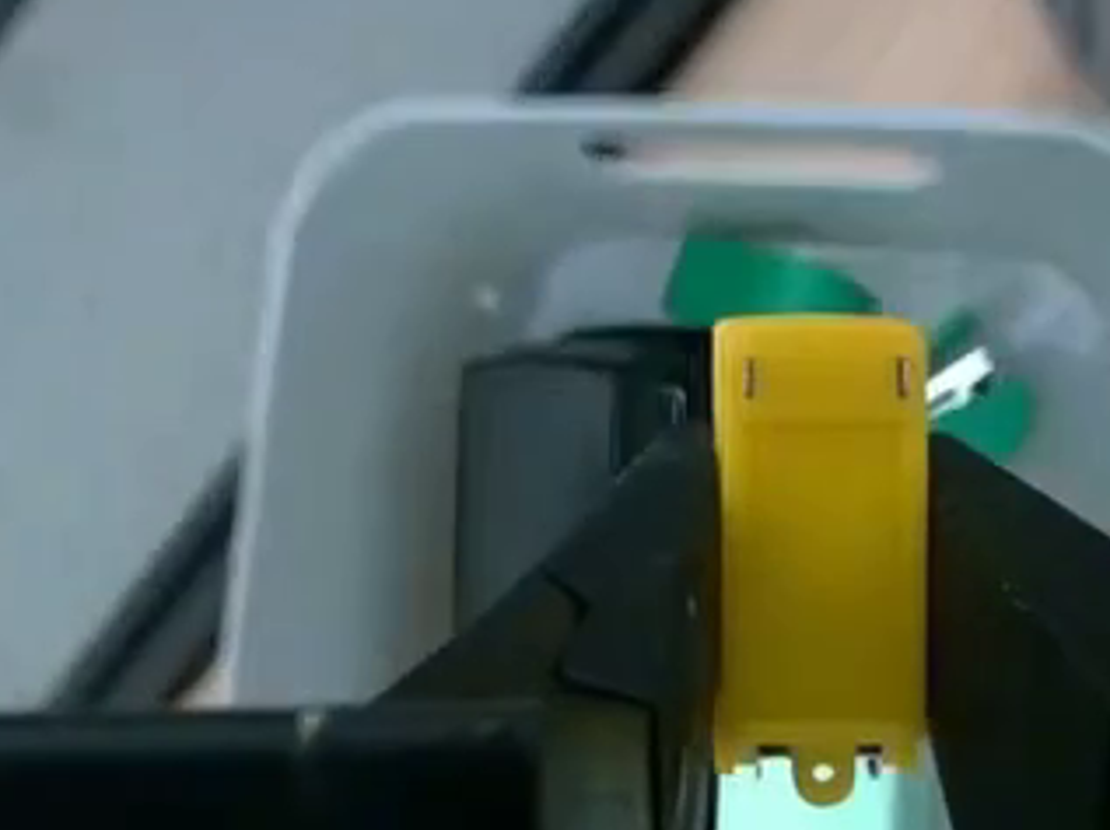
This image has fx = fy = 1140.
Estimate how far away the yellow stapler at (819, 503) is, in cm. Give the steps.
Physical size ≈ 3.9 cm
Endpoints: (819, 316), (819, 803)
Apparent size = 803 − 316 = 487 px
Distance from the camera = focal length × physical size ÷ apparent size = 1140 × 3.9 ÷ 487 = 9.1 cm
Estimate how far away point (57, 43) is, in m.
1.37
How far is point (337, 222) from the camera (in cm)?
18.5
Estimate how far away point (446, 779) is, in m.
0.04
